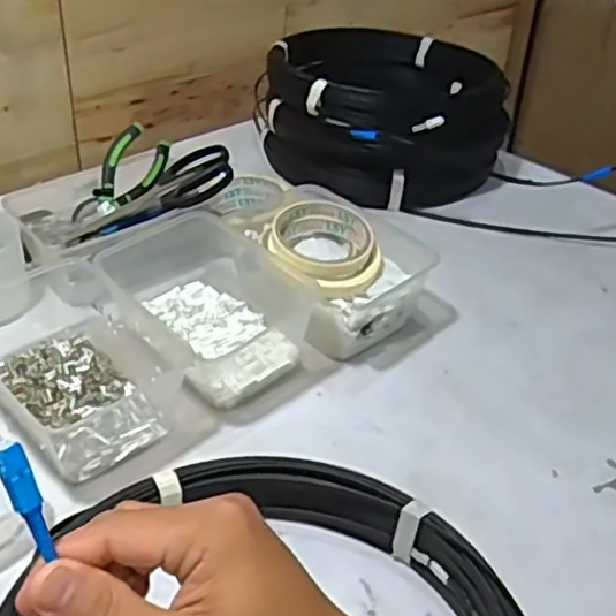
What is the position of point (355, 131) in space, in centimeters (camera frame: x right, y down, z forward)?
(4.7, -17.5, 75.9)

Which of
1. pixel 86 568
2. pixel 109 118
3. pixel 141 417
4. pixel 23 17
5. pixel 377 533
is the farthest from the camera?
pixel 109 118

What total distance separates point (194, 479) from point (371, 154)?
0.441 metres

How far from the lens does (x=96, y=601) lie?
282 mm

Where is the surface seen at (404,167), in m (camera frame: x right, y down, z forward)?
(0.102, -0.148, 0.809)

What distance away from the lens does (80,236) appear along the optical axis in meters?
0.715

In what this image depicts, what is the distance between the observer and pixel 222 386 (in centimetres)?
58.7

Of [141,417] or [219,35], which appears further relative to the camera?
[219,35]

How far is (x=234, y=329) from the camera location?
0.640m

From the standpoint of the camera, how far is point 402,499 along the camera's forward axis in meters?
0.476

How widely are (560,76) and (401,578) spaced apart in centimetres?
128.2

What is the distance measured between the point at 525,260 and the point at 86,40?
0.601 m

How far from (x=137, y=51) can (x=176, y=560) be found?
0.854 metres

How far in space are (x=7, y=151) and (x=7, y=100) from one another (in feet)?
0.211

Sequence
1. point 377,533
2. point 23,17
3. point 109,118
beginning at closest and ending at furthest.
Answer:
point 377,533 < point 23,17 < point 109,118

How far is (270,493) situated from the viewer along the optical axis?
51.0 centimetres

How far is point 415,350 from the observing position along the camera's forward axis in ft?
2.172

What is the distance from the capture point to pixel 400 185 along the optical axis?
0.822m

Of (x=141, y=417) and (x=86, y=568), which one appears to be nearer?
(x=86, y=568)

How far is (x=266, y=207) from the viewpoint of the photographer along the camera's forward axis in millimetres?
800

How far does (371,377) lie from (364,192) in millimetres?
277

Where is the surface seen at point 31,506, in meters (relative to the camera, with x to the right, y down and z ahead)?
(-0.101, 0.072, 0.280)

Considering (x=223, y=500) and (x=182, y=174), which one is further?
(x=182, y=174)
